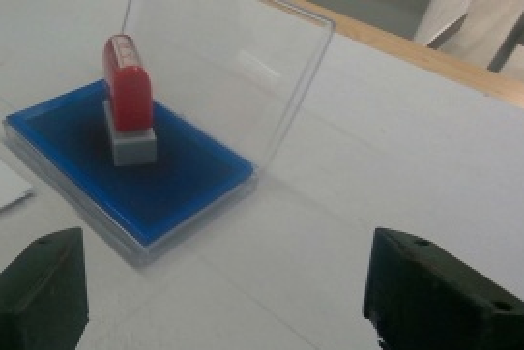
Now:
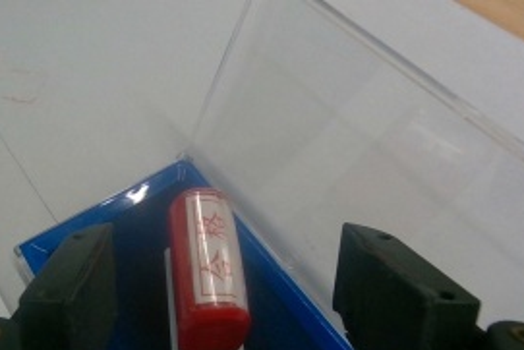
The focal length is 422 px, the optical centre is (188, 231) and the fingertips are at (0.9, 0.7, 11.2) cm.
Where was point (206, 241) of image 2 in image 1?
[123, 50]
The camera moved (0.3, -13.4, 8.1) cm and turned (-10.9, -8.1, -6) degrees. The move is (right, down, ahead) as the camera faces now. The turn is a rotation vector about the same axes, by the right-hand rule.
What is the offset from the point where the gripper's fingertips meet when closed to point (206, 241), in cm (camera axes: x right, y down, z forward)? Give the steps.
In image 1: (123, 50)
Lens distortion: small
Corrected for the turn = (123, 50) rotated by (10.9, 8.1, 6) degrees = (205, -56)
Parallax in y = -56 - 241 = -297 px
Pixels from centre = -56 - 231 = -287 px
Depth = (focal length * move down - pixels from centre * move ahead) / parallax = (422 * (-13.4) - (-287) * 8.1) / (-297) = (-5654.8 - (-2324.7)) / (-297) = -3330.1 / (-297) = 11.2 cm
Right of the camera = (x - centre x) * depth / focal length = (206 - 188) * 11.2 / 422 = 0.5 cm
Down from the camera = (y - centre y) * depth / focal length = (241 - 231) * 11.2 / 422 = 0.3 cm
Offset = (right, down, depth) - fingertips = (0.5, 0.3, 11.2) - (0.9, 0.7, 11.2) = (-0.4, -0.4, 0.0) cm
Between the fingers? yes
